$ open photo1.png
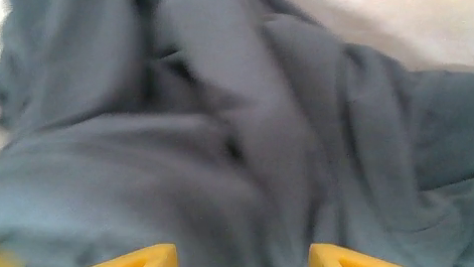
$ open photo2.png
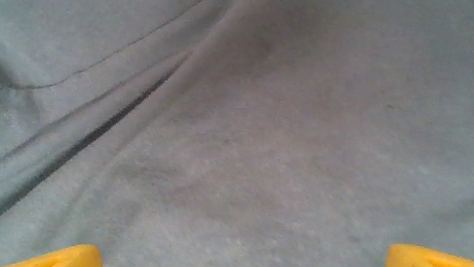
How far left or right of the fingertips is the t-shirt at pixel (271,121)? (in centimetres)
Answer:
To line the gripper up with the t-shirt at pixel (271,121), it needs to move 1.3 cm right.
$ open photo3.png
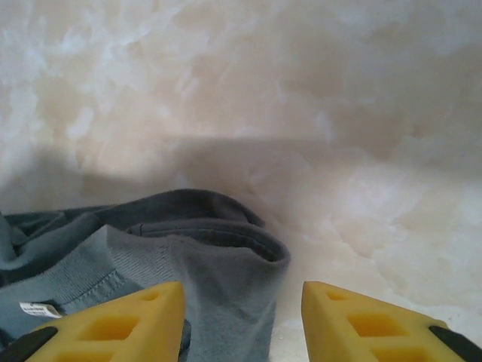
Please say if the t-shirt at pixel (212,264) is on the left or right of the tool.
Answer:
Measured against the claw, the t-shirt at pixel (212,264) lies left.
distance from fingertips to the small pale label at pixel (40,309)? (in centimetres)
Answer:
Right now, the small pale label at pixel (40,309) is 12.7 cm from the gripper tips.
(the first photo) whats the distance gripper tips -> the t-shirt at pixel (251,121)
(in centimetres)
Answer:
The t-shirt at pixel (251,121) is located 7.7 cm from the end effector's fingertips.
